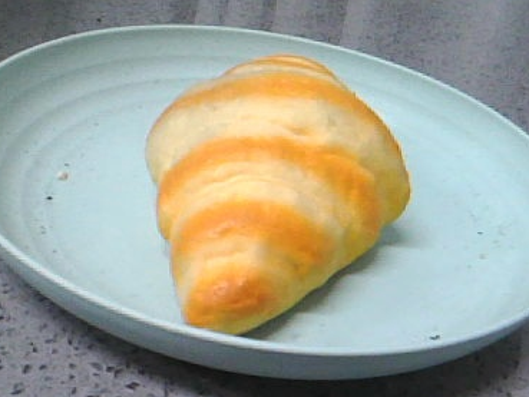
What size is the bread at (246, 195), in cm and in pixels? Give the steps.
True size ~ 7.5 cm
Edges: (164, 236), (385, 126)
Apparent size = sqrt((385 - 164)**2 + (236 - 126)**2) = 247 px
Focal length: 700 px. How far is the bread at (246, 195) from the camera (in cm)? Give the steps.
Depth = focal length * true size / apparent size = 700 * 7.5 / 247 = 21.3 cm
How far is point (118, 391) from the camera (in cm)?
17.4
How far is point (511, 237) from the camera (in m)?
0.250
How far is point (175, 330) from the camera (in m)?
0.157
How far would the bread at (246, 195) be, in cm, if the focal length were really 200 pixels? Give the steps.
Depth = focal length * true size / apparent size = 200 * 7.5 / 247 = 6.1 cm
